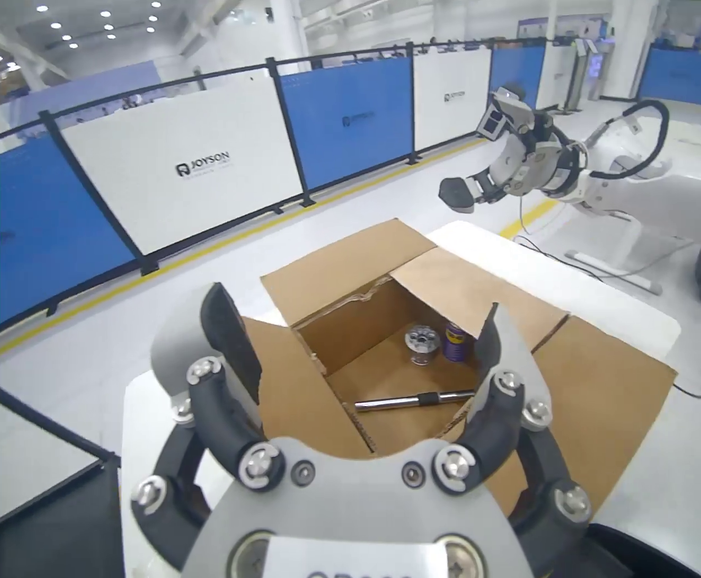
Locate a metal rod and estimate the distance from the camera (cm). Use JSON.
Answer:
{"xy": [413, 399], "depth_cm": 42.2}

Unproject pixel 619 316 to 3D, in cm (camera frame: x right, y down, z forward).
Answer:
(54.0, 5.6, 48.5)

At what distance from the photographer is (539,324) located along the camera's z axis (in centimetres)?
32.0

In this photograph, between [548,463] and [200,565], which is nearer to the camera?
[200,565]

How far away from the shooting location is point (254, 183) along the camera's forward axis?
7.392 feet

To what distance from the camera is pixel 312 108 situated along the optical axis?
222.6cm

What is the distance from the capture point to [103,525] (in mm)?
504

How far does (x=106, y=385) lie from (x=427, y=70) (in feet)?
12.214

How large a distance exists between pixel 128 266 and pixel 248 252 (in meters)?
0.949

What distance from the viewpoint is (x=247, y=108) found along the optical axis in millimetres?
1972

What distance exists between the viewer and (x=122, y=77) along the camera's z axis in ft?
7.014

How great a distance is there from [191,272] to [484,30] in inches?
229.48

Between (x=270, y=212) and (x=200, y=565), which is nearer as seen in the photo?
(x=200, y=565)

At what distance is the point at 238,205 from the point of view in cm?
226.7

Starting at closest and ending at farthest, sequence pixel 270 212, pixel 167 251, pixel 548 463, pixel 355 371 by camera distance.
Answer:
pixel 548 463 → pixel 355 371 → pixel 167 251 → pixel 270 212

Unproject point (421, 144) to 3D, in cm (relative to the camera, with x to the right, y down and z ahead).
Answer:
(83.1, -170.4, 303.9)

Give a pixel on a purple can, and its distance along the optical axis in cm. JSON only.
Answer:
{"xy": [454, 341], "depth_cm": 42.9}

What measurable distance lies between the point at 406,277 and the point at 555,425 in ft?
0.885

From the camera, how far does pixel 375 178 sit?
2808 mm
